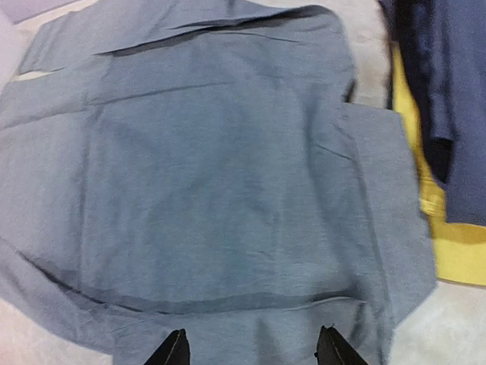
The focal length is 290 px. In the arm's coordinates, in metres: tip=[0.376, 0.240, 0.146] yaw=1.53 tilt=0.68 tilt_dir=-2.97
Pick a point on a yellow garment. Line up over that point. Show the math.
Yellow garment: at (473, 255)
Going straight down, the gripper lands at: (281, 297)
Error right in the image ≈ 0.152 m
Error up in the image ≈ 0.021 m
Image right, in the arm's axes = (cos(yaw), sin(yaw)) = (cos(1.53), sin(1.53)) = (0.041, 0.999)
Image up, in the arm's axes = (-sin(yaw), cos(yaw)) = (-0.999, 0.041)
Move = error right * image right + error up * image up = 0.152 * (0.041, 0.999) + 0.021 * (-0.999, 0.041) = (-0.015, 0.153) m
New position = tip + move = (0.376, 0.240) + (-0.015, 0.153) = (0.361, 0.393) m
Distance to move = sqrt((-0.015)^2 + 0.153^2) = 0.154 m
Lined up already (within 0.02 m)? 0.154 >= 0.02, so no
